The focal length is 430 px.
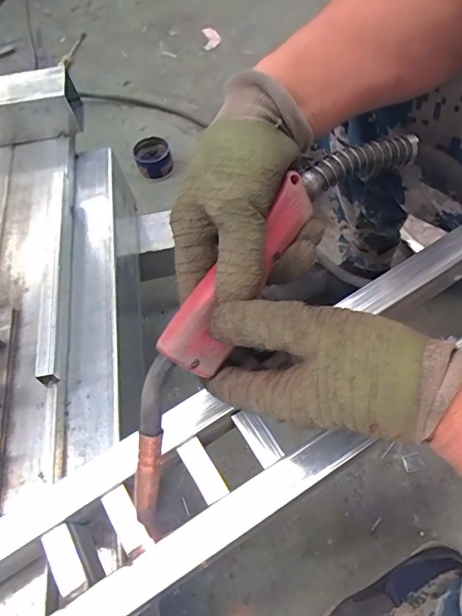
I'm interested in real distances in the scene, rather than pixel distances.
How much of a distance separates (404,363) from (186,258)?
0.154 m

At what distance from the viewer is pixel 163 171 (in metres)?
0.971

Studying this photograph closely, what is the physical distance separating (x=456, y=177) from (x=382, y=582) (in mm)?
511

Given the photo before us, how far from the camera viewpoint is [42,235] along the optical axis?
1.827 feet

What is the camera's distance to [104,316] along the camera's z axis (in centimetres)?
51.0

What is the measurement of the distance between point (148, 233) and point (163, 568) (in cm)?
51.8

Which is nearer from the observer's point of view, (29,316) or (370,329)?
(370,329)

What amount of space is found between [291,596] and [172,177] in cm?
81.5

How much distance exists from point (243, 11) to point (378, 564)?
1309 mm

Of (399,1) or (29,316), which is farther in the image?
(29,316)

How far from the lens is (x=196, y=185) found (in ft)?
0.930

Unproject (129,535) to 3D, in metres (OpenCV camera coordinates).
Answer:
(-0.087, 0.197, 0.368)

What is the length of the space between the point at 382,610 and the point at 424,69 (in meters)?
0.586

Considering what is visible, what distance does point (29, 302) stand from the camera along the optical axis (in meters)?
0.503

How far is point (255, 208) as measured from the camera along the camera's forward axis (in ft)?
0.882

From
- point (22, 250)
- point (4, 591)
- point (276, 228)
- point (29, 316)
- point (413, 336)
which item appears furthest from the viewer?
point (22, 250)

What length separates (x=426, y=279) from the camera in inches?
14.89

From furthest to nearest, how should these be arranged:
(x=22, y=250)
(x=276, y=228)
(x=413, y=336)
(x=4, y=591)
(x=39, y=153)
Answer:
(x=39, y=153) → (x=22, y=250) → (x=4, y=591) → (x=276, y=228) → (x=413, y=336)

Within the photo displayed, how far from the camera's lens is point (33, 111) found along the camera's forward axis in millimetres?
590

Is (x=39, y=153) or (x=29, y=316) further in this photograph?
(x=39, y=153)

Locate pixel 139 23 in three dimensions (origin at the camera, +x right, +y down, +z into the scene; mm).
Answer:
(-238, -753, 1236)

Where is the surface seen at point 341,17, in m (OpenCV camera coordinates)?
(0.077, -0.197, 0.308)

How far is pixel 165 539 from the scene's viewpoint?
0.309 meters
